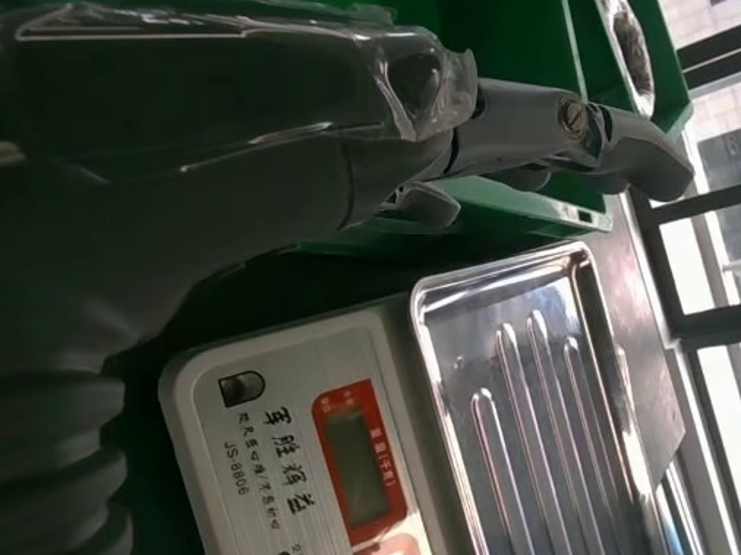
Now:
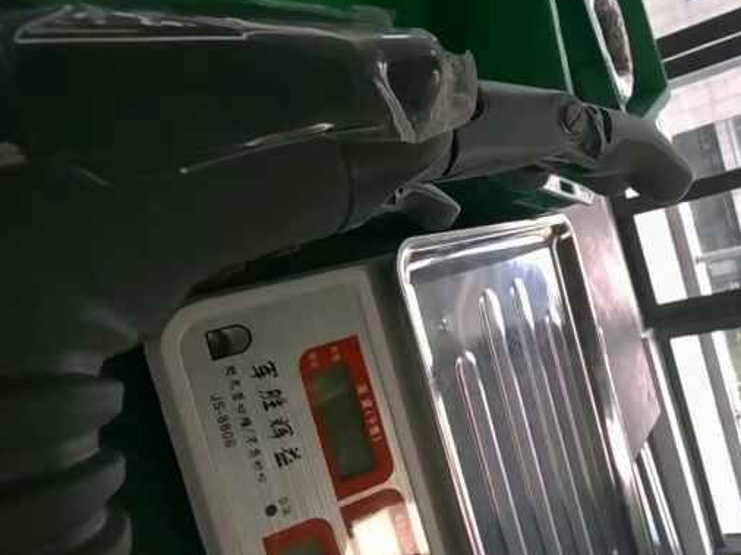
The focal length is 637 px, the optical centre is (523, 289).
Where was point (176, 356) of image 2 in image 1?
[189, 403]
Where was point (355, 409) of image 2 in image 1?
[368, 453]
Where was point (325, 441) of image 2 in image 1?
[338, 486]
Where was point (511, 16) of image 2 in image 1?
[528, 41]
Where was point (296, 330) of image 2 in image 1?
[309, 375]
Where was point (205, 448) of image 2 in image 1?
[219, 496]
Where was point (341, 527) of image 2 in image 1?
out of view
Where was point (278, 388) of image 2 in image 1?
[291, 434]
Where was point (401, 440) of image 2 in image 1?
[415, 482]
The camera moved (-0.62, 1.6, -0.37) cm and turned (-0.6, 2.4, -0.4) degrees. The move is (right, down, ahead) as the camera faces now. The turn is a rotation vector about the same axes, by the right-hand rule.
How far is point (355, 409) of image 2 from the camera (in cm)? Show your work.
Match in image 1: (368, 453)
Lens distortion: small
With the camera's turn undone = (368, 453) rotated by (0.6, -2.4, 0.4) degrees = (339, 447)
Disparity in y = 447 − 409 = 38 px
Pixels from centre = 447 − 289 = 158 px
Depth = (focal length × move down − pixels from centre × move ahead) ÷ disparity = (637 × 1.6 − 158 × (-0.37)) ÷ 38 = (1019.2 − (-58.46)) ÷ 38 = 1077.66 ÷ 38 = 28.4 cm
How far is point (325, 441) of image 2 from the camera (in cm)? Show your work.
Match in image 1: (338, 486)
Lens distortion: small
With the camera's turn undone = (338, 486) rotated by (0.6, -2.4, 0.4) degrees = (308, 480)
Disparity in y = 480 − 441 = 39 px
Pixels from centre = 480 − 289 = 191 px
Depth = (focal length × move down − pixels from centre × move ahead) ÷ disparity = (637 × 1.6 − 191 × (-0.37)) ÷ 39 = (1019.2 − (-70.67)) ÷ 39 = 1089.87 ÷ 39 = 27.9 cm
